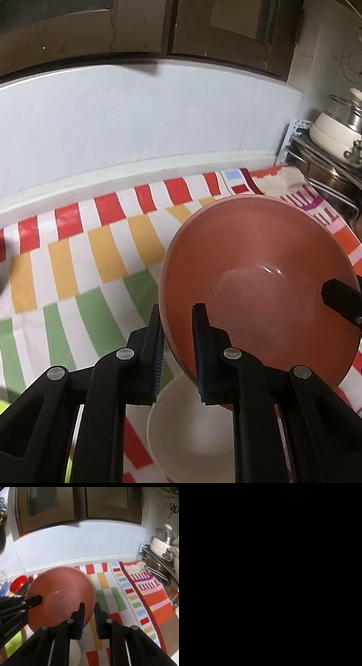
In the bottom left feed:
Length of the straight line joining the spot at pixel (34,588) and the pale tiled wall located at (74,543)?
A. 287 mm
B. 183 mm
A.

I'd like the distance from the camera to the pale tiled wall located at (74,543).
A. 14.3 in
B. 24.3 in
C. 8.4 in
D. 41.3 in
A.

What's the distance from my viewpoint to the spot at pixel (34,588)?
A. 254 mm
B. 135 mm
B.

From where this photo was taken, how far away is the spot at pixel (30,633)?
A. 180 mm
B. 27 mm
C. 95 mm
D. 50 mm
A.

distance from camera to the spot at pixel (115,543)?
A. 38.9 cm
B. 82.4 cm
A.

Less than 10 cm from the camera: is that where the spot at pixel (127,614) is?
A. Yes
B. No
B.

